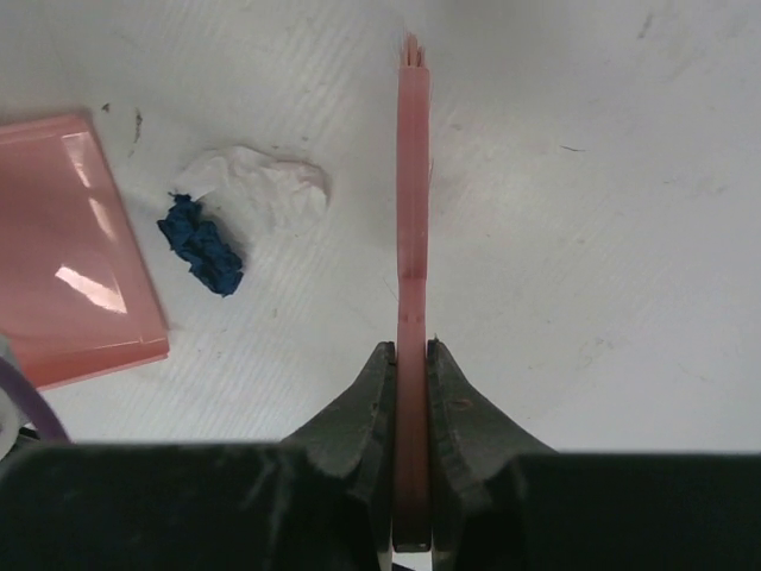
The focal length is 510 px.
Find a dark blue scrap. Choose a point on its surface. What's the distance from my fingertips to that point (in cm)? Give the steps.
Where the fingertips would meet: pixel (406, 344), depth ≈ 14.9 cm
Dark blue scrap: pixel (190, 232), depth ≈ 27.9 cm
Ahead = object depth - fingertip depth = 27.9 - 14.9 = 13.0 cm
Right of the fingertips ≈ -11.9 cm
Down from the fingertips ≈ -4.5 cm
Distance = √(ahead² + right² + down²) = √(13.0² + (-11.9)² + (-4.5)²) = 18.2 cm
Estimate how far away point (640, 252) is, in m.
0.312
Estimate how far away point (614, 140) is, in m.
0.280
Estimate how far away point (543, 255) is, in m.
0.309
